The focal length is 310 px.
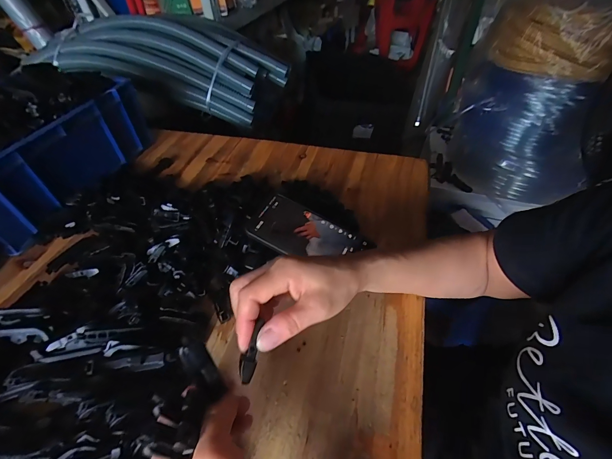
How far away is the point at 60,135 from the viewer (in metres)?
0.461

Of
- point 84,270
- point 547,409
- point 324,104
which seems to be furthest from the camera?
point 324,104

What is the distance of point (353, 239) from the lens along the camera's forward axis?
411 mm

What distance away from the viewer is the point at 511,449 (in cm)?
21.8

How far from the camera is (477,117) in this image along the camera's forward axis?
2.625 ft

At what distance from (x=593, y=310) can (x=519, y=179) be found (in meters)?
0.736

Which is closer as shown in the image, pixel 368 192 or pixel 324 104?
pixel 368 192

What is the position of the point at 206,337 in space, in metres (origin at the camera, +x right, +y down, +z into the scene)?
(-0.113, 0.124, 0.348)

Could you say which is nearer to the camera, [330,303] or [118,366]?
[330,303]

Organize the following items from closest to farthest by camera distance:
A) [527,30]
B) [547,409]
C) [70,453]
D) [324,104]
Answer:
[547,409]
[70,453]
[527,30]
[324,104]

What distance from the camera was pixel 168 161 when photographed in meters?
0.578

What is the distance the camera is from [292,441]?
0.907 ft

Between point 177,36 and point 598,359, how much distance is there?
36.00 inches

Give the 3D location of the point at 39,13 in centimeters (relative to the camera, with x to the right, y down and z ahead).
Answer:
(-110.5, -89.6, 128.4)

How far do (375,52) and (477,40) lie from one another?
136.6cm

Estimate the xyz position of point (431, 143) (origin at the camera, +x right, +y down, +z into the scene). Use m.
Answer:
(0.416, -0.283, 1.009)

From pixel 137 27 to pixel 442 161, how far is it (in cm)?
89.3

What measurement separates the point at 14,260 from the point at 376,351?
51.1 cm

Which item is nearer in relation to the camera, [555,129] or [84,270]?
[84,270]

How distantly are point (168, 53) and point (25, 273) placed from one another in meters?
0.569

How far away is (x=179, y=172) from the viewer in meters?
0.571

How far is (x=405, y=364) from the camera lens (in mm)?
315

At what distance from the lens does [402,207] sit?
474 millimetres
